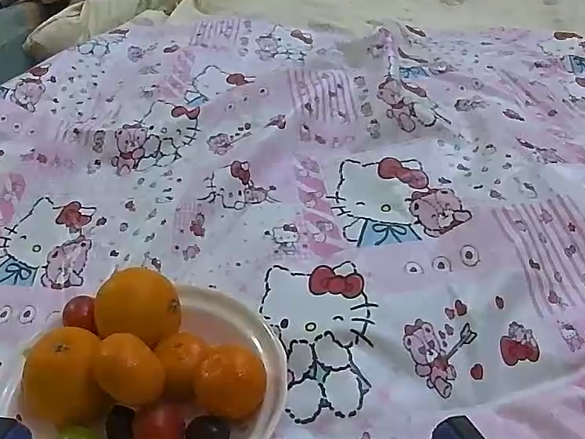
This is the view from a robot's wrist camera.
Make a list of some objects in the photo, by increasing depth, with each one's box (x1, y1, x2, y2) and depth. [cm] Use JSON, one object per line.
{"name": "orange fruit", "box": [92, 332, 165, 407], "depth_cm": 26.0}
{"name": "orange fruit", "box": [193, 345, 267, 421], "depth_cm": 26.5}
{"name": "orange fruit", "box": [22, 327, 107, 426], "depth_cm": 27.3}
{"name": "orange fruit", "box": [154, 332, 207, 400], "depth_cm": 29.4}
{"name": "orange fruit", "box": [94, 267, 181, 348], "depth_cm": 30.6}
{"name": "red fruit", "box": [62, 296, 98, 336], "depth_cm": 32.3}

